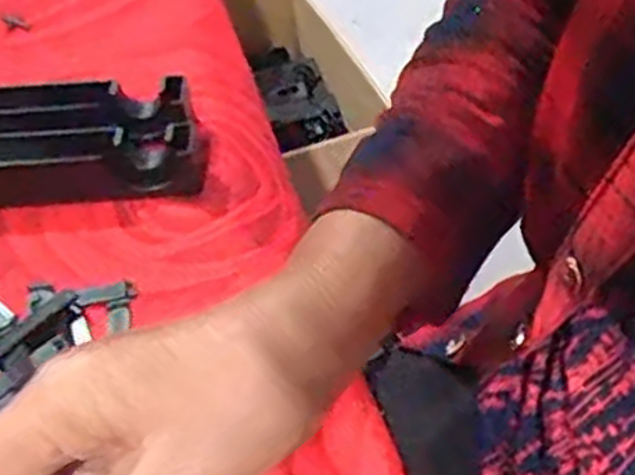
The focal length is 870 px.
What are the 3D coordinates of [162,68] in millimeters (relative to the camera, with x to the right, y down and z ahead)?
(-89, -101, 540)

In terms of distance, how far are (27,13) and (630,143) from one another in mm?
458

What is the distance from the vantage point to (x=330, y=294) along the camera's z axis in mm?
282

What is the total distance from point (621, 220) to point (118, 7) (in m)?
0.441

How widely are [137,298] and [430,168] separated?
16.7 centimetres

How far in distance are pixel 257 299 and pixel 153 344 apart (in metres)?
0.035

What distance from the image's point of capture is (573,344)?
0.974 feet

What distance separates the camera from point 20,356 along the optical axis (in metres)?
0.395

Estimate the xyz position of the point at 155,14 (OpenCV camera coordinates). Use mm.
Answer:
(-102, -145, 591)

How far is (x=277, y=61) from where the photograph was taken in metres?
1.268

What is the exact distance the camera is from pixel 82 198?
46.1 cm

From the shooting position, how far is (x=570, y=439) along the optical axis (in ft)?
0.987

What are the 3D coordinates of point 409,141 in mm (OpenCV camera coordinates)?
(35, -36, 327)

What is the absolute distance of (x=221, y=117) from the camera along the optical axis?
1.653 feet

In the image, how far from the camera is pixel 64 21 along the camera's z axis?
0.573 metres

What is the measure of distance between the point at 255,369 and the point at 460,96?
0.135m

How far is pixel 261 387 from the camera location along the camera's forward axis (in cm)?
25.9

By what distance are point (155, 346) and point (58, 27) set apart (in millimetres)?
362

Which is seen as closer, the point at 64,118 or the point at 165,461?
the point at 165,461
